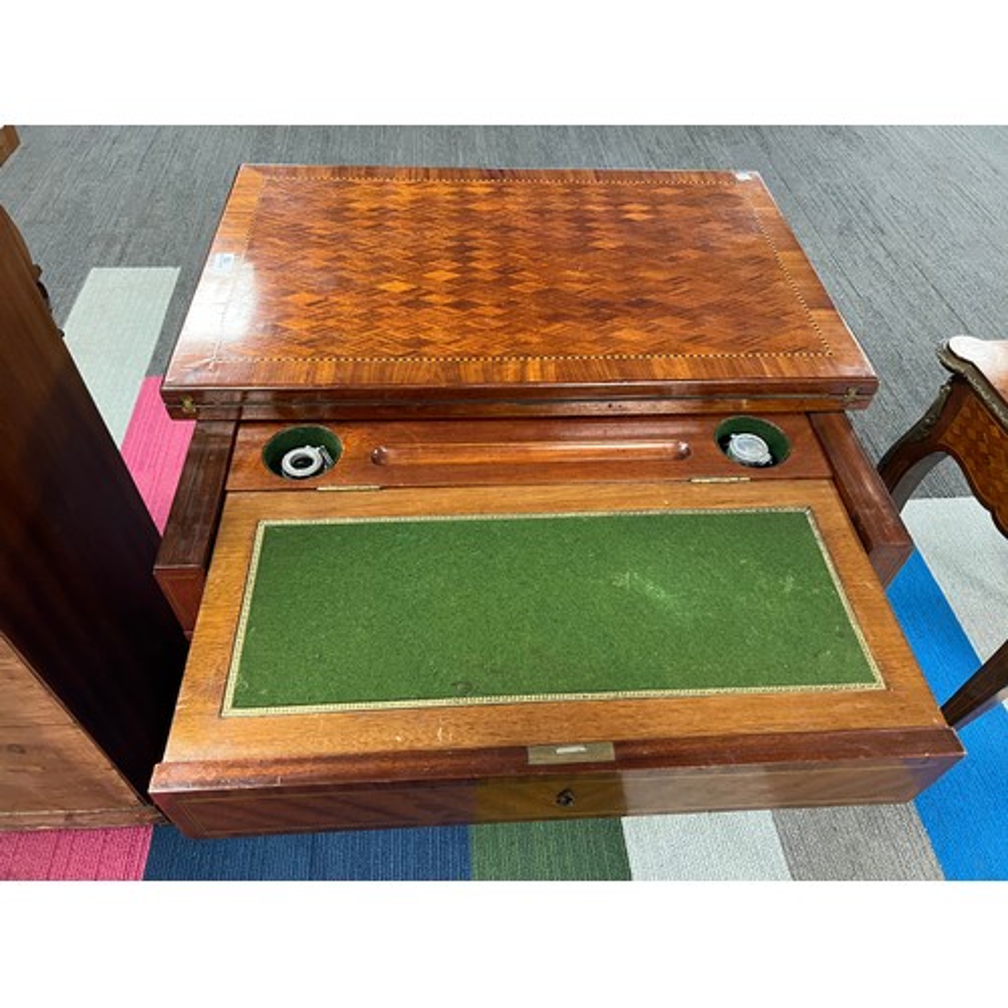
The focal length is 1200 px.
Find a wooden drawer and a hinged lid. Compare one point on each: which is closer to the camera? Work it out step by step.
Wooden drawer: at (502, 736), depth ≈ 88.6 cm
Hinged lid: at (509, 293), depth ≈ 118.9 cm
Depths: 88.6 < 118.9
Closer to the camera: wooden drawer
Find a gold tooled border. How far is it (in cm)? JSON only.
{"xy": [535, 696], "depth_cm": 90.9}
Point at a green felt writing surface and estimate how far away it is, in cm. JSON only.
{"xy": [541, 611], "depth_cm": 96.3}
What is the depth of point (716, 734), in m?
0.90
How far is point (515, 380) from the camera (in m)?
1.09
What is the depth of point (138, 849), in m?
1.20
